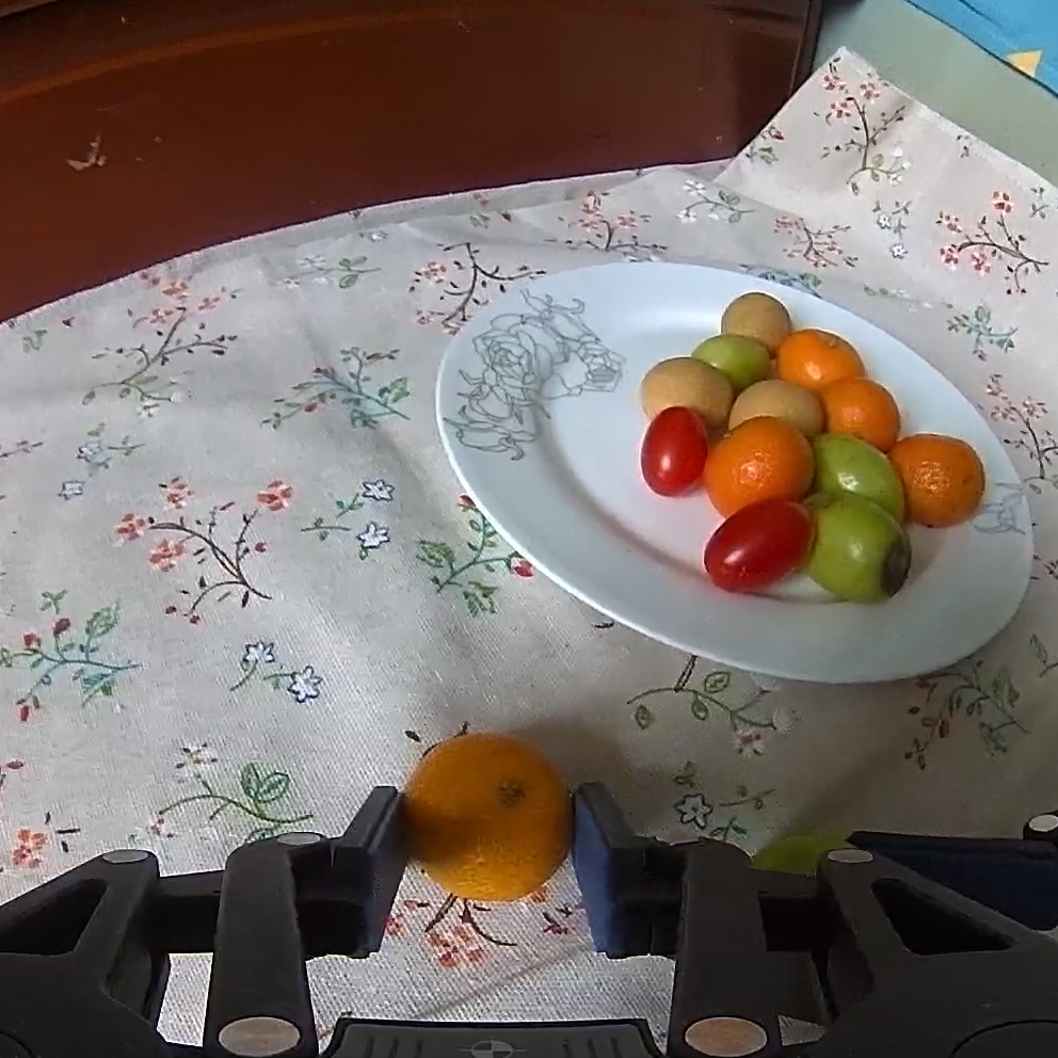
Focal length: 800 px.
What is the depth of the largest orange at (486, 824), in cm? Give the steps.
Physical span: about 3.2 cm
Edge pixels: (486, 734), (486, 900)
Span in pixels = 900 - 734 = 166 px
Depth = focal length * physical span / span in pixels = 800 * 3.2 / 166 = 15.4 cm
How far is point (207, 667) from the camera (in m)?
0.194
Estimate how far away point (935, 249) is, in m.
0.337
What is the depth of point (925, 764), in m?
0.186
